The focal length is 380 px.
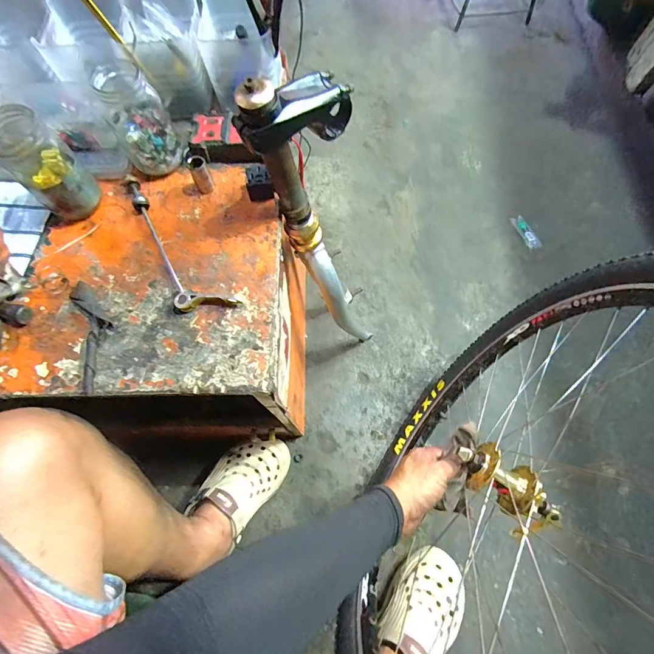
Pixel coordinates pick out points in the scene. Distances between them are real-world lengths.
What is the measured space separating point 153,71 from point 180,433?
0.62m

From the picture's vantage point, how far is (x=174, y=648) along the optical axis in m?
0.27

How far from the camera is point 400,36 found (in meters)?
1.28

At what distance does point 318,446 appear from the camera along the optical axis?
2.622 feet

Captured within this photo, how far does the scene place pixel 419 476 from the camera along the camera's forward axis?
0.46m

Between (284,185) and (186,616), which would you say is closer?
(186,616)

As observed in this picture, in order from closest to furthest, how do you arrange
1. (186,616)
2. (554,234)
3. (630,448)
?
1. (186,616)
2. (630,448)
3. (554,234)

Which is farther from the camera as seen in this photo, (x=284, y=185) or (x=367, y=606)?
(x=367, y=606)

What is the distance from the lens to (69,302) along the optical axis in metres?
0.40

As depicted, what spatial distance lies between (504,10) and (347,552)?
172.4 centimetres

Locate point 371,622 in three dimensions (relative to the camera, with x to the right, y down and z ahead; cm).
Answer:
(6.0, 39.9, 50.9)

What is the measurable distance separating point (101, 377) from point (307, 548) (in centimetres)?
26.0

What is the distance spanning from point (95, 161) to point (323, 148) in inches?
30.23

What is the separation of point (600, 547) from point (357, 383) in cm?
55.9

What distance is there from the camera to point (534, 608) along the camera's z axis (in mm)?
701

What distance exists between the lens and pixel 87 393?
0.36 m

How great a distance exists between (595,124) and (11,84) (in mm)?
1364

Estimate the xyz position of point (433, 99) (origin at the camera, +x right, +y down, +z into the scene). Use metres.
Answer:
(0.324, -0.693, 1.150)

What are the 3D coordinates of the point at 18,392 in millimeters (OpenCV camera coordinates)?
(-302, 64, 368)

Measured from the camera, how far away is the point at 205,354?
1.237 feet

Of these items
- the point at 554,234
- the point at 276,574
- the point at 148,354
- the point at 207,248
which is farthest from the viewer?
the point at 554,234

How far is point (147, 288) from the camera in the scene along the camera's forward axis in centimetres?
40.5
